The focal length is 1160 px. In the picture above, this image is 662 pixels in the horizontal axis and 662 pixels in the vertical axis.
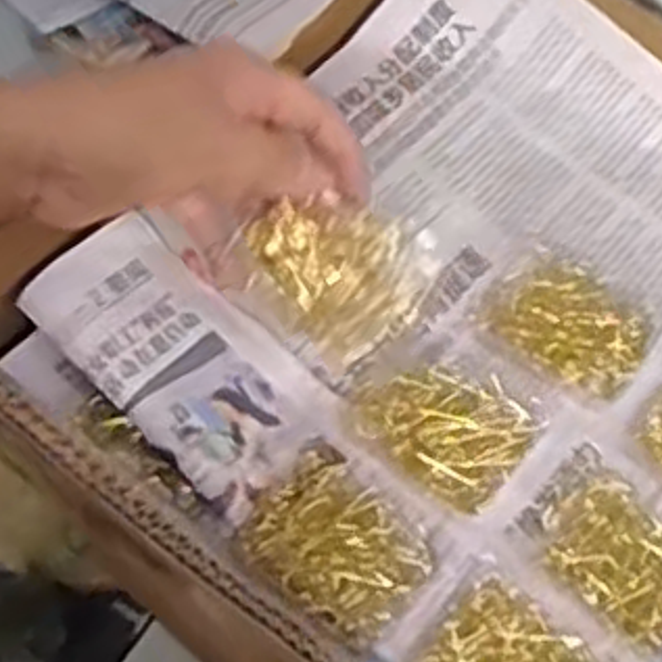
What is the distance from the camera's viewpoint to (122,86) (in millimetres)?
377

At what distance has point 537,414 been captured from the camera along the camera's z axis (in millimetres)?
478

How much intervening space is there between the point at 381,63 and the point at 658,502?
247mm

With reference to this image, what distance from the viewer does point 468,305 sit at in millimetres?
513

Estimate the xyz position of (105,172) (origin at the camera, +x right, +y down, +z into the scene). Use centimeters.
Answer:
(-7.4, -5.2, 38.8)

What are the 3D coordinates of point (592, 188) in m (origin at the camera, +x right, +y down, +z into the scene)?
(0.124, -0.067, 0.540)

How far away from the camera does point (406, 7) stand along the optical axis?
1.856 ft

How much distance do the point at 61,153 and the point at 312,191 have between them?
3.82 inches

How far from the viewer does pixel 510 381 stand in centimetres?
49.9

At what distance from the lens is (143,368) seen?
485mm

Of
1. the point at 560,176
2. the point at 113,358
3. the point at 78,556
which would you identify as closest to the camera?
the point at 113,358

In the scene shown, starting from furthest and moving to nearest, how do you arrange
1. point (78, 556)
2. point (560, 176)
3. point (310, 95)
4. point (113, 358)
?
point (78, 556)
point (560, 176)
point (113, 358)
point (310, 95)

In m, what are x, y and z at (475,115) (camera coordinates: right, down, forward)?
(0.070, -0.105, 0.557)

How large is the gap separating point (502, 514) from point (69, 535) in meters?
0.622

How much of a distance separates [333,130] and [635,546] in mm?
200

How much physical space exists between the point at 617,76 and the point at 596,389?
162 mm

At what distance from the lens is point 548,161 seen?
1.788 ft

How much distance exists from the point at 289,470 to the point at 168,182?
138 millimetres

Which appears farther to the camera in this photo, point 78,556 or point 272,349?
point 78,556

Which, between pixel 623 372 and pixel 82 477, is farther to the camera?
pixel 623 372

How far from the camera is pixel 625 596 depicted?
0.449 m

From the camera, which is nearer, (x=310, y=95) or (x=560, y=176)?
(x=310, y=95)

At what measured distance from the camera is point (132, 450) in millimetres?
491
